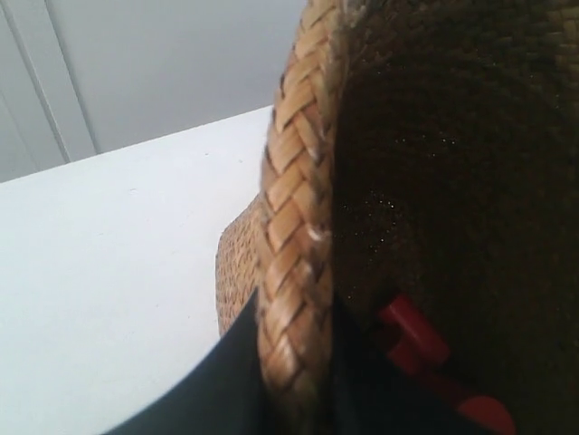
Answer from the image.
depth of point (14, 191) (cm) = 49.5
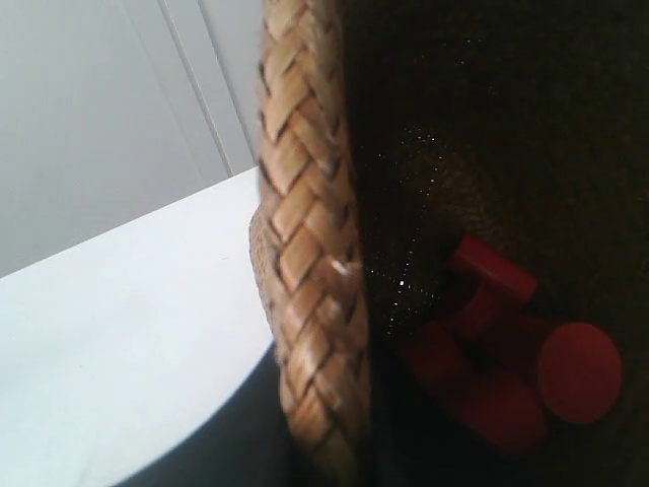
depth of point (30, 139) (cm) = 70.3
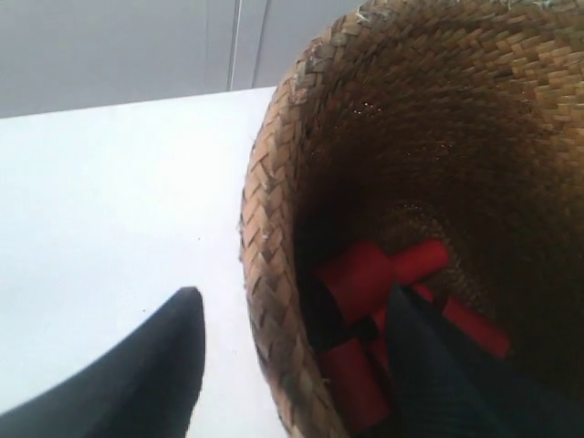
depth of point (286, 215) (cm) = 14.5
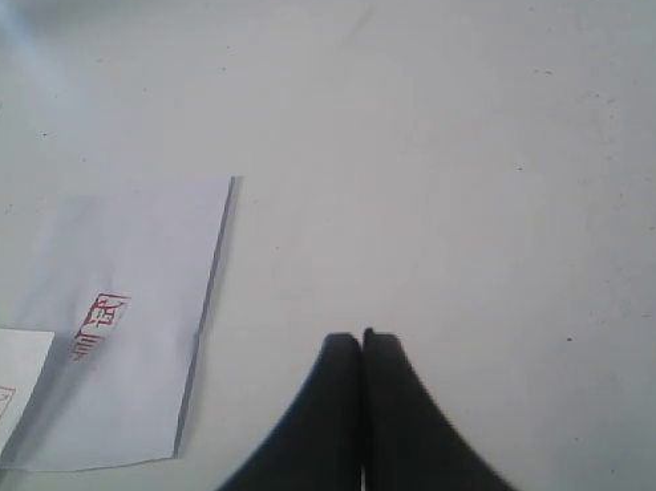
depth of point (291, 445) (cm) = 8.2
